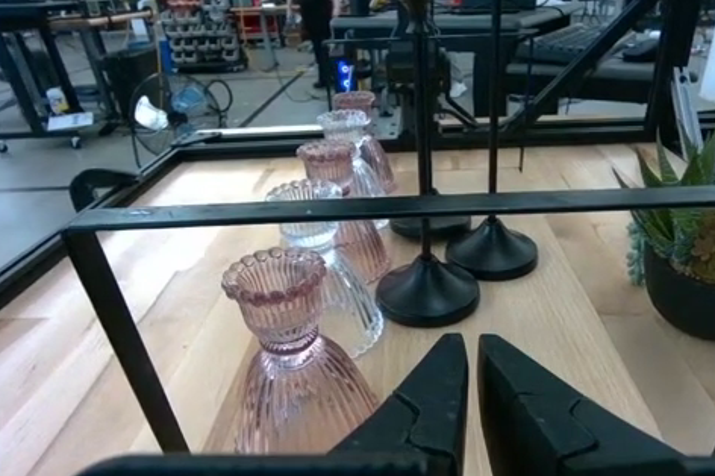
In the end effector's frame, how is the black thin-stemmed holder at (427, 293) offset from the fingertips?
left by 10mm, down by 90mm, forward by 247mm

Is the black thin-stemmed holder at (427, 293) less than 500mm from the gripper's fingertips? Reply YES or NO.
YES

